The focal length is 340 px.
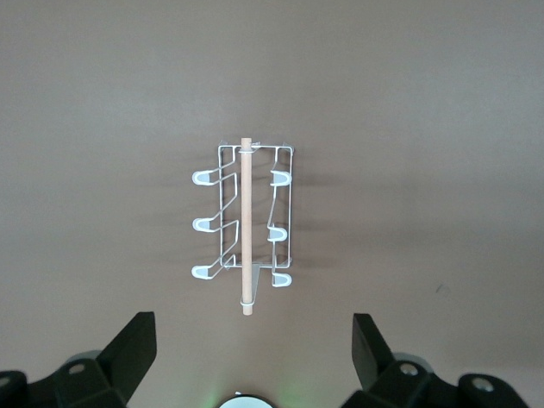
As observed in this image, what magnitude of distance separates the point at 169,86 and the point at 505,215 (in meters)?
0.657

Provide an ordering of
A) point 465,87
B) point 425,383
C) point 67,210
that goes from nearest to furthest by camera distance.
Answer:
point 425,383
point 465,87
point 67,210

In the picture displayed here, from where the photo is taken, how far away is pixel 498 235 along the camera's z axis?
2.031 ft

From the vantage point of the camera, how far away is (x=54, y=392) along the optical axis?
9.8cm

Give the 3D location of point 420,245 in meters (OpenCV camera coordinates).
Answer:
(0.282, 0.078, 0.629)

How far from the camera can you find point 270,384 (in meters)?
0.700

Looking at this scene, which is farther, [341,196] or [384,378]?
[341,196]

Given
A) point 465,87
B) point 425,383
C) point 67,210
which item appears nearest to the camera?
point 425,383

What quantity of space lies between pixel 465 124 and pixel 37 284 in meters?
0.877

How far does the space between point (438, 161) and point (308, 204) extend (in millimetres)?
246

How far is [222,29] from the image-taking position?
0.569 metres

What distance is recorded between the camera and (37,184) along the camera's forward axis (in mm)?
634

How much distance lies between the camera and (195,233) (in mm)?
641

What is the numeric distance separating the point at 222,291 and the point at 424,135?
47.9 cm

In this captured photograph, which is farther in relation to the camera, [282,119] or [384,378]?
[282,119]

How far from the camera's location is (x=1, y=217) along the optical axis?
649mm

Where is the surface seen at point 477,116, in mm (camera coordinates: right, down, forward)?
(361, -153, 581)

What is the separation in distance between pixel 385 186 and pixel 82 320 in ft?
2.179

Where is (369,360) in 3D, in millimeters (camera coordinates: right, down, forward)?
(37, 59, 124)

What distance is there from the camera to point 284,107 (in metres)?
0.590

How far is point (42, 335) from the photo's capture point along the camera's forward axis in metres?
0.696

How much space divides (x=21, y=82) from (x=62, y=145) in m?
0.126
